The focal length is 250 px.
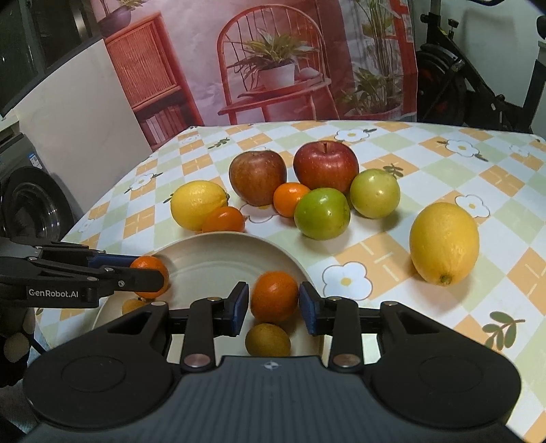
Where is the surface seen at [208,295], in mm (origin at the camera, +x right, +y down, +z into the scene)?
(-54, 60, 208)

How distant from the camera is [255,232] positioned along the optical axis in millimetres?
262

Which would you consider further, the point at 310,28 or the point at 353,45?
the point at 353,45

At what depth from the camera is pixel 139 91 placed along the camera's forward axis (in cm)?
68.9

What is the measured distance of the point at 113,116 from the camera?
3.076 feet

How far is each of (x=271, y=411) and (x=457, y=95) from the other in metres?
1.35

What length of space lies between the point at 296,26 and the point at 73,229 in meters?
0.94

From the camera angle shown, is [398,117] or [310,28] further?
[398,117]

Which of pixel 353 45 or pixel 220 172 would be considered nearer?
pixel 220 172

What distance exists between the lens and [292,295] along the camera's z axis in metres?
0.14

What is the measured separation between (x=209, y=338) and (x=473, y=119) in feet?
4.49

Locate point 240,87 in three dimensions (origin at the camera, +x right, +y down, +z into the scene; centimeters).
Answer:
(-11.1, -49.0, 80.9)

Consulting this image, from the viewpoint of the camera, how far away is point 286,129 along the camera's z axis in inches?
18.00

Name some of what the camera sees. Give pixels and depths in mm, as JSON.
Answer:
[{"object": "tabletop", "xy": [477, 163], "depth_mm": 253}, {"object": "lemon", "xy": [198, 204], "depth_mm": 254}, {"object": "plate", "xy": [218, 245], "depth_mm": 230}]

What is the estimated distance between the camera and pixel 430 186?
0.24 m

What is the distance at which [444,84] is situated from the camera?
86.1 centimetres

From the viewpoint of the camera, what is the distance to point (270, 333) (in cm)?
13.3

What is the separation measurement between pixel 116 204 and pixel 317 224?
387mm
